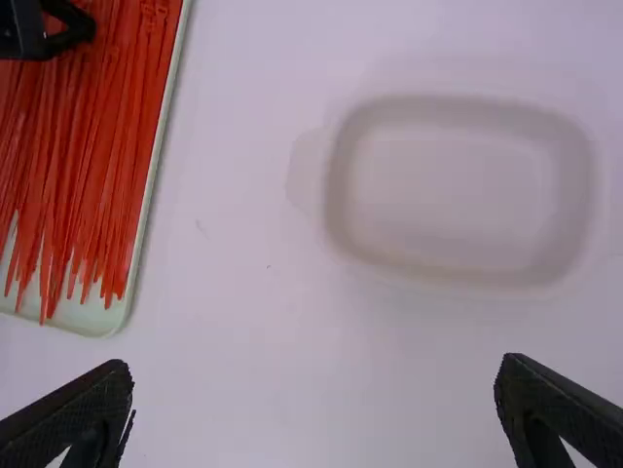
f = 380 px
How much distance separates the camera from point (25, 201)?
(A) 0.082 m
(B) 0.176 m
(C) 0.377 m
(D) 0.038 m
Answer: (C) 0.377 m
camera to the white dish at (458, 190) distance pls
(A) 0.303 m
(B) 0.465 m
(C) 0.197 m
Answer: (A) 0.303 m
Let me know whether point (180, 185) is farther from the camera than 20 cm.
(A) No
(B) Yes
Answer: (B) Yes
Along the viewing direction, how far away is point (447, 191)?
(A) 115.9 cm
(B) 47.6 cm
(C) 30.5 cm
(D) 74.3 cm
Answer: (C) 30.5 cm
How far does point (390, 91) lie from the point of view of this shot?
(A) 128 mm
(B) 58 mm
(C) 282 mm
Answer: (C) 282 mm
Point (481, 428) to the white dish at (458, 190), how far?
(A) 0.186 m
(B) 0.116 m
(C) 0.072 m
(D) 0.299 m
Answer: (A) 0.186 m
